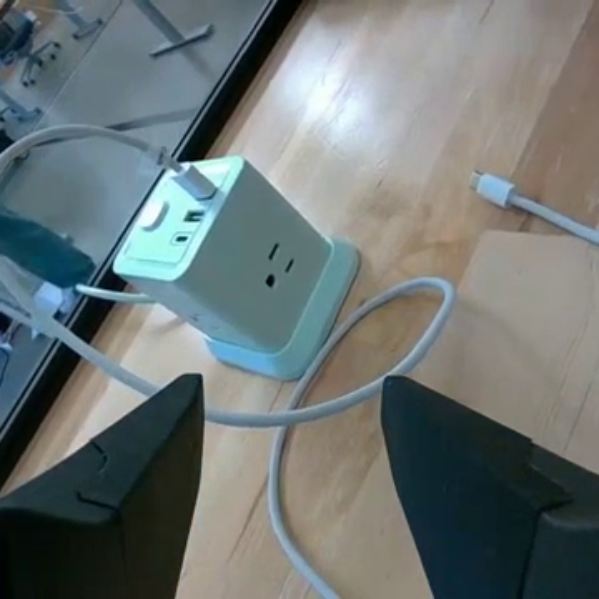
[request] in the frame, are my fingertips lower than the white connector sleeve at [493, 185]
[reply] Yes.
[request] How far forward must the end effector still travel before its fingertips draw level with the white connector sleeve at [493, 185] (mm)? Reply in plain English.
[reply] The fingertips would draw level with the white connector sleeve at [493, 185] after a forward move of 145 millimeters.
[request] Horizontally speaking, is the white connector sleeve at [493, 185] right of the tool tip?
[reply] yes
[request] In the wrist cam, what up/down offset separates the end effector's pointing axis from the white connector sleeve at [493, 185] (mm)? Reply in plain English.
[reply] In the wrist camera image, the vertical offset of the white connector sleeve at [493, 185] from the gripper's pointing line is 23 millimeters up.
